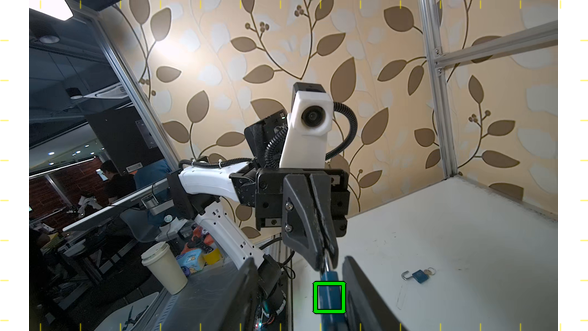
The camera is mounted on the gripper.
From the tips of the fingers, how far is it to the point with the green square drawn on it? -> Approximately 2.0 cm
